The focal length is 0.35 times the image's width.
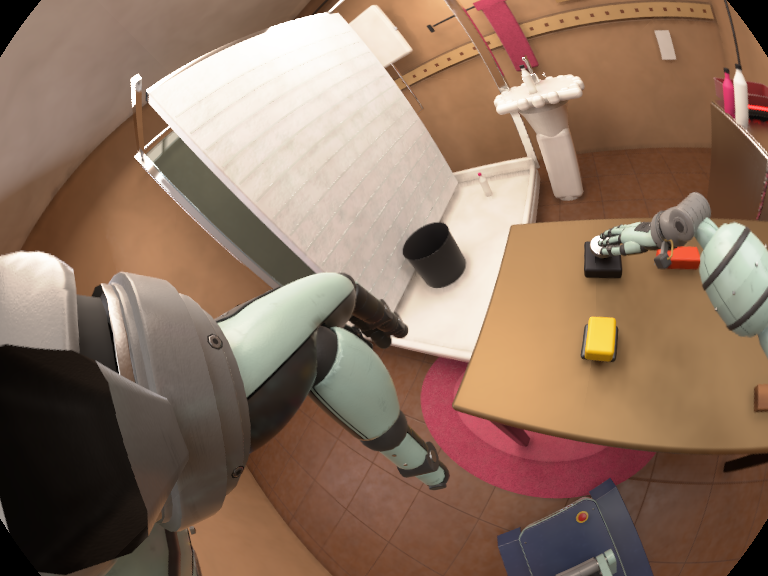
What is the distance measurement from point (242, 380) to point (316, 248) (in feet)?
4.501

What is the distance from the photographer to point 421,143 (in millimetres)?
1984

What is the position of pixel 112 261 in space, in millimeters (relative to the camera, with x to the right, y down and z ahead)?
(-1985, -194, 1251)

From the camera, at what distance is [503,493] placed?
2.939 ft

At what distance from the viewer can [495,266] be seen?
156.7cm

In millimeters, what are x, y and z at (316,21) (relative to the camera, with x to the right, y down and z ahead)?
(-475, -1874, 1192)

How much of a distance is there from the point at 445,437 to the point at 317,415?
3.506 ft

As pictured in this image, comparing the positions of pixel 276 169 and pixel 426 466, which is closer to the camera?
pixel 426 466

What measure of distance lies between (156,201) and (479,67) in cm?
292.9

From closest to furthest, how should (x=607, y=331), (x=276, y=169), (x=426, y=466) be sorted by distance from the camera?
(x=426, y=466) → (x=607, y=331) → (x=276, y=169)

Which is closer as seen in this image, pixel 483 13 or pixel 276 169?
pixel 276 169

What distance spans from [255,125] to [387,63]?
164.7cm

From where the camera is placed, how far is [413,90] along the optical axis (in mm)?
2252

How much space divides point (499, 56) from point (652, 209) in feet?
5.721

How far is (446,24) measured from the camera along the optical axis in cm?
149.8

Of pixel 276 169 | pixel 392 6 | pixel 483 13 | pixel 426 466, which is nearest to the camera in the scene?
pixel 426 466

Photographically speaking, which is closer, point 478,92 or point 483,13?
point 483,13

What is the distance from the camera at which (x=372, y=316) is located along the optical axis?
0.547 ft

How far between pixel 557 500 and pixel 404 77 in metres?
3.370

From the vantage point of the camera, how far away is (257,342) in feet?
0.210

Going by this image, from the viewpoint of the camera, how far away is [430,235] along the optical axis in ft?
5.946

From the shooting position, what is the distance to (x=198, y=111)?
33.48 inches

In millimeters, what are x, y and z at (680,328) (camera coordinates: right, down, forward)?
(602, 82, 303)
